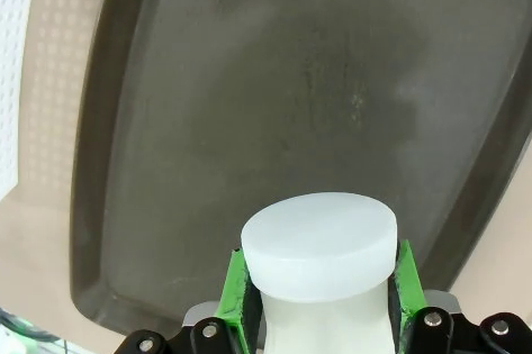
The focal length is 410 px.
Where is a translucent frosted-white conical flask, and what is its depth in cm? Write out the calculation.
Pixel: (319, 252)
Opposite edges: (265, 308), (387, 305)
Apparent span = sqrt((387 - 265)^2 + (308 - 305)^2) = 122 px
Physical span ≈ 3.9 cm
Depth = focal length * physical span / apparent span = 410 * 3.9 / 122 = 13.1 cm
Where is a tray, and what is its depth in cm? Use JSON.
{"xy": [291, 47], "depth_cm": 24.5}
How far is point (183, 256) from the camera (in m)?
0.304
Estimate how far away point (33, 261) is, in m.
0.314
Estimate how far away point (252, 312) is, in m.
0.120
